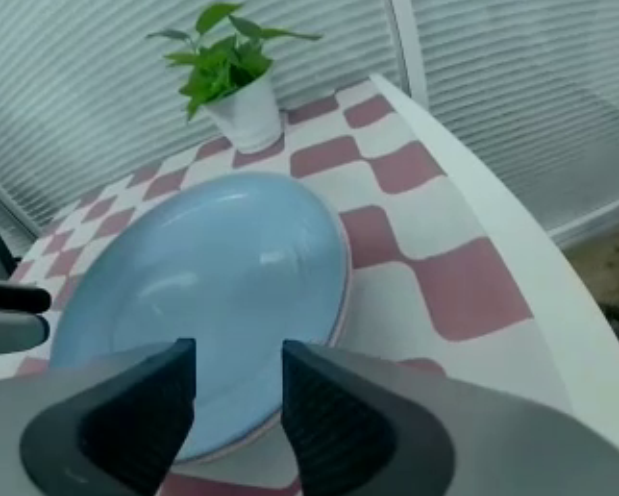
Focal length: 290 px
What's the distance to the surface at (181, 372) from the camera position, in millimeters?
That's 94 mm.
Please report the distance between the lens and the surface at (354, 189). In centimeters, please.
Roughly 29.2 cm from the viewpoint.
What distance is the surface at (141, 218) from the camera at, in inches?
The surface at (141, 218) sits about 11.0 in away.
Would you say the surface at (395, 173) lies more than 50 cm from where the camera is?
No.
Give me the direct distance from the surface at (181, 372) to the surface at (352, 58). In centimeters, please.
54.7 cm
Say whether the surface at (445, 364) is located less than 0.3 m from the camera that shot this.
Yes.
